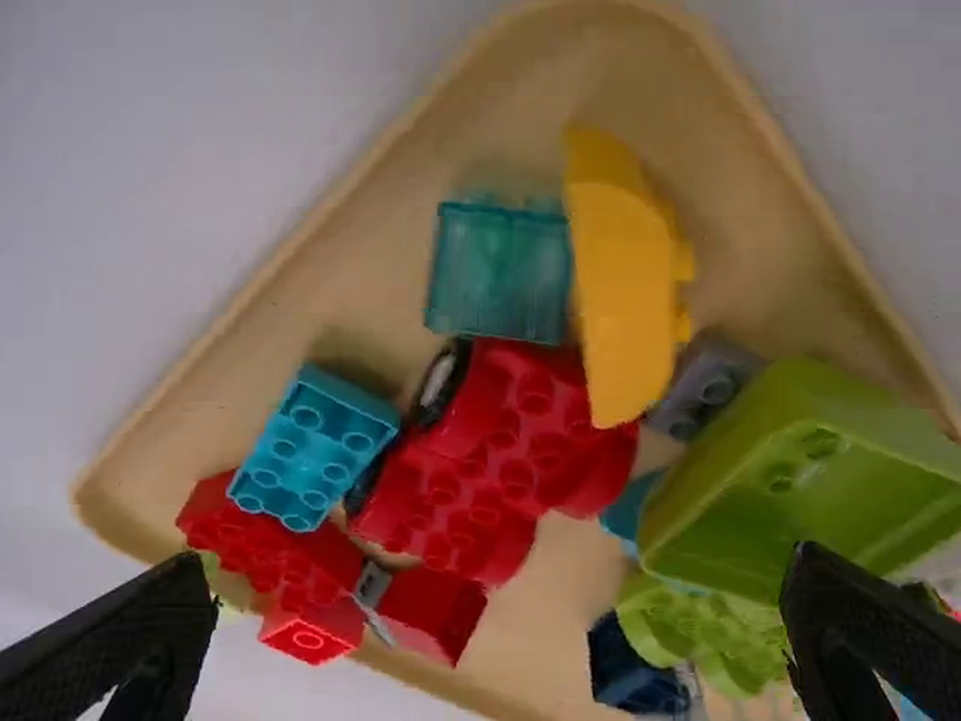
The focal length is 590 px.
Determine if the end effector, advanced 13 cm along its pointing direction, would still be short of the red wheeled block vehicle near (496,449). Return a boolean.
False
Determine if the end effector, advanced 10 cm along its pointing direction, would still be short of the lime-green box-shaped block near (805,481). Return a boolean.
False
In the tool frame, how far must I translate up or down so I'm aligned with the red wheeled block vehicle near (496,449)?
Down by 2.2 cm
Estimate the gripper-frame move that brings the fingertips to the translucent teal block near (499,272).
Right by 0.1 cm; up by 3.2 cm; forward by 6.3 cm
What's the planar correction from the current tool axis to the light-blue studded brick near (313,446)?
Left by 5.6 cm; down by 2.8 cm
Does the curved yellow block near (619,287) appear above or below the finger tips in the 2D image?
Above
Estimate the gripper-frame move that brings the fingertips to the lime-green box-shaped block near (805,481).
Right by 9.0 cm; down by 3.2 cm; forward by 6.7 cm
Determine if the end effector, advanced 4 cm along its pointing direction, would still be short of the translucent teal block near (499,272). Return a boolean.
True
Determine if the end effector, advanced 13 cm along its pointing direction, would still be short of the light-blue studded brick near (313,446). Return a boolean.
False
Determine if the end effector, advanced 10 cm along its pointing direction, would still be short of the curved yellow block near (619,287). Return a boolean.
False
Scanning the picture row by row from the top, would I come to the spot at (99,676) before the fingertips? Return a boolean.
False
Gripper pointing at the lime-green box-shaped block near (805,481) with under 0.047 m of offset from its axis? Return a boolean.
False
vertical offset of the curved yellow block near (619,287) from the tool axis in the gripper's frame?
Up by 3.3 cm
